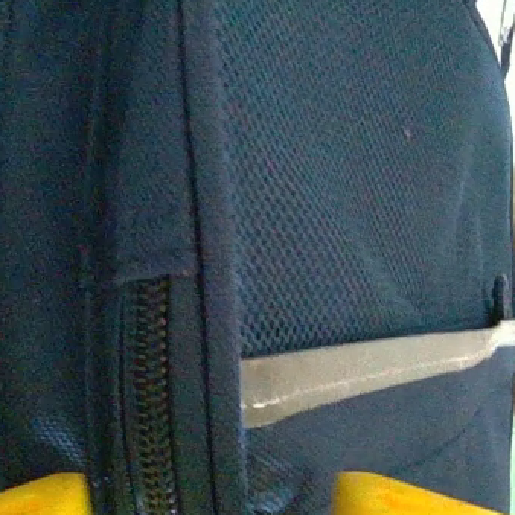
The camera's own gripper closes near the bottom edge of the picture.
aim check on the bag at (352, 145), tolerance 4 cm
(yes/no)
no
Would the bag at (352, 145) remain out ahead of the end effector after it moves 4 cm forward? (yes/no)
yes
